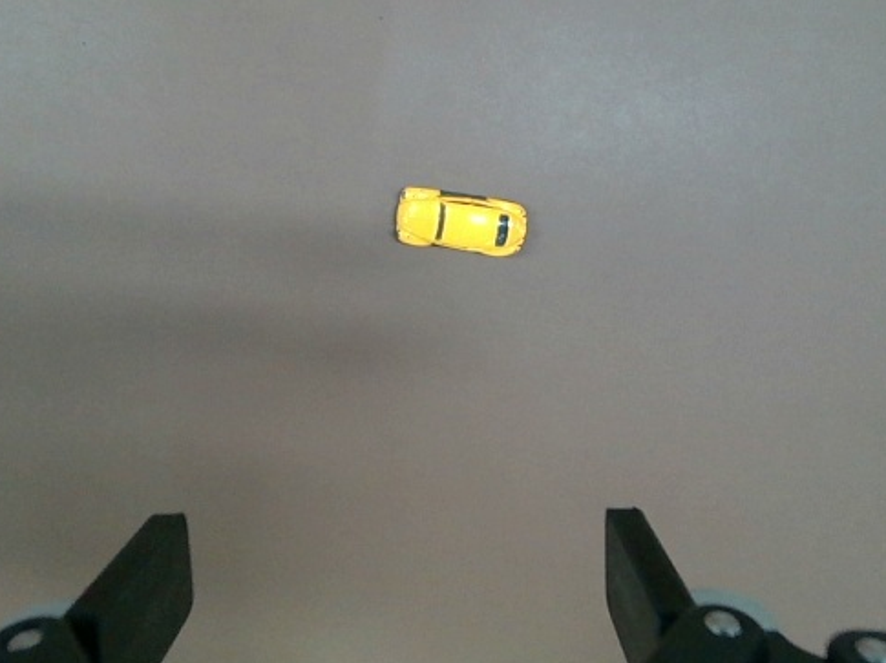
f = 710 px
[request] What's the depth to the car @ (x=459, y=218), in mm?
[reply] 551 millimetres
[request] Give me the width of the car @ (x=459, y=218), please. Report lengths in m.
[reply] 0.042 metres
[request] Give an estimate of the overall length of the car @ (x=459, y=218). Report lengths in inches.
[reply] 4.2 inches
